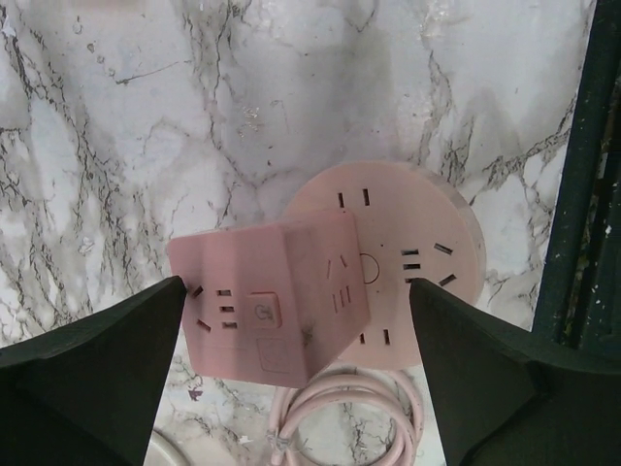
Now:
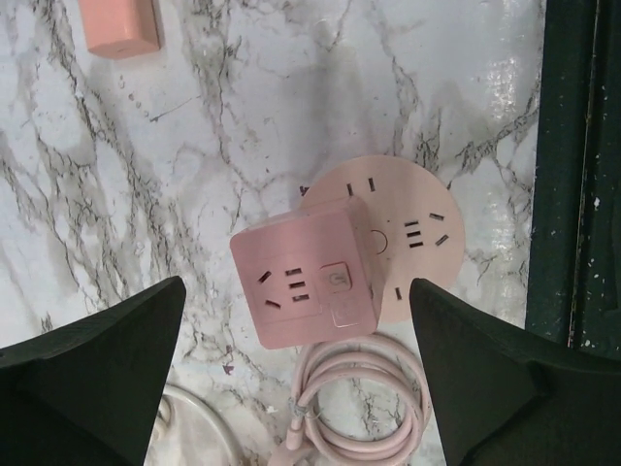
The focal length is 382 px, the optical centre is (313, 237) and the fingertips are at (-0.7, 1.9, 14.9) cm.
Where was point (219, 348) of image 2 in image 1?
[186, 369]
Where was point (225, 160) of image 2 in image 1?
[216, 145]
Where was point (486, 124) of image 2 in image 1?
[518, 139]
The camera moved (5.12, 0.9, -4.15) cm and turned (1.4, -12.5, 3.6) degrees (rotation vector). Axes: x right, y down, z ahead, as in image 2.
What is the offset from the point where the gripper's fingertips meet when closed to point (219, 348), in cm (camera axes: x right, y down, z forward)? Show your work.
Same point in image 1: (186, 369)
Lens distortion: small
Without the rotation = (186, 369) rotated by (-1.4, 12.5, -3.6) degrees = (281, 378)
Parallax in x = 281 − 219 = 62 px
Pixels from centre = 281 − 313 = -32 px
Depth = (focal length × move right − pixels from centre × move ahead) / parallax = (382 × 5.12 − (-32) × (-4.15)) / 62 = (1955.84 − 132.8) / 62 = 1823.04 / 62 = 29.4 cm
Right of the camera = (x − centre x) × depth / focal length = (219 − 313) × 29.4 / 382 = -7.2 cm
Down from the camera = (y − centre y) × depth / focal length = (348 − 237) × 29.4 / 382 = 8.5 cm
From the fingertips = (right, down, depth) − fingertips = (-7.2, 8.5, 29.4) − (-0.7, 1.9, 14.9) = (-6.5, 6.6, 14.5) cm
If I closed now, would that point be between the fingertips? no
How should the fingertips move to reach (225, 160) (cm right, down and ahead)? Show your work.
Same point in image 1: (216, 145)
Lens distortion: small
Without the rotation = (216, 145) rotated by (-1.4, 12.5, -3.6) degrees = (297, 161)
Parallax in x = 297 − 225 = 72 px
Pixels from centre = 297 − 313 = -16 px
Depth = (focal length × move right − pixels from centre × move ahead) / parallax = (382 × 5.12 − (-16) × (-4.15)) / 72 = (1955.84 − 66.4) / 72 = 1889.44 / 72 = 26.2 cm
Right of the camera = (x − centre x) × depth / focal length = (225 − 313) × 26.2 / 382 = -6.0 cm
Down from the camera = (y − centre y) × depth / focal length = (160 − 237) × 26.2 / 382 = -5.3 cm
From the fingertips = (right, down, depth) − fingertips = (-6.0, -5.3, 26.2) − (-0.7, 1.9, 14.9) = (-5.3, -7.2, 11.3) cm
If I closed now, would that point be between the fingertips? no
